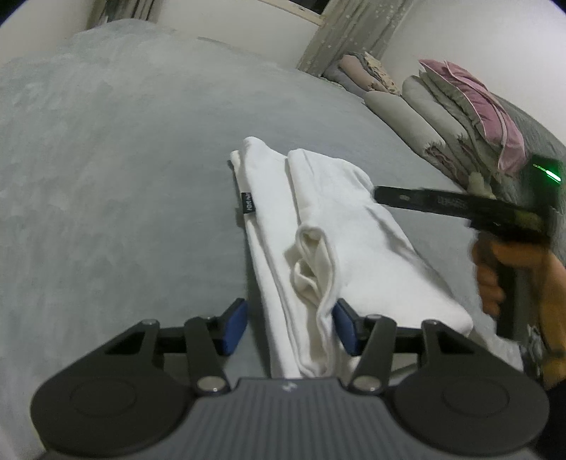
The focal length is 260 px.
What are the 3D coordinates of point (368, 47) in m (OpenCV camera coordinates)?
(0.835, -2.058, 2.113)

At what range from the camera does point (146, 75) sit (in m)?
0.34

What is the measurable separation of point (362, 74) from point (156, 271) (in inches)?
90.97

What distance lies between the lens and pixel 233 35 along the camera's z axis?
1785mm

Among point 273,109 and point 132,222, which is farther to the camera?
point 273,109

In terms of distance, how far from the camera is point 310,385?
0.06 meters

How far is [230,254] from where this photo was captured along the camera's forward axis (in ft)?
0.61

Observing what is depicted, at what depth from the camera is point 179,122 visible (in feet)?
0.91

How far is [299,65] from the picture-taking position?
7.124 feet

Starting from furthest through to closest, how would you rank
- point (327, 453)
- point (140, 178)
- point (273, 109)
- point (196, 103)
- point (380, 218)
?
point (273, 109) > point (196, 103) > point (380, 218) > point (140, 178) > point (327, 453)

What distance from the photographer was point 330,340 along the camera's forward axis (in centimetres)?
12.4

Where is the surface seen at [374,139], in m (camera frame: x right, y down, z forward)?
(0.246, -0.302, 0.697)

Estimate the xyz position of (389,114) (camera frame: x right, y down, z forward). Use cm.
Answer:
(49.5, -63.8, 112.0)

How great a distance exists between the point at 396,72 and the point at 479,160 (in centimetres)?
179.4

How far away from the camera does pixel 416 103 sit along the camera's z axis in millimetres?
1081

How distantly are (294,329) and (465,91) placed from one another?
1.28m

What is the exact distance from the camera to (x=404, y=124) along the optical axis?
1030 mm

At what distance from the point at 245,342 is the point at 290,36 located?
2.71 meters

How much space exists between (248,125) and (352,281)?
0.29m

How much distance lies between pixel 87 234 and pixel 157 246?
5.1 cm

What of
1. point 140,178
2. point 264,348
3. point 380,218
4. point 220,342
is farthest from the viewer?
point 380,218

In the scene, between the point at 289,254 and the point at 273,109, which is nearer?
the point at 289,254

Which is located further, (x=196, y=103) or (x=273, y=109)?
(x=273, y=109)
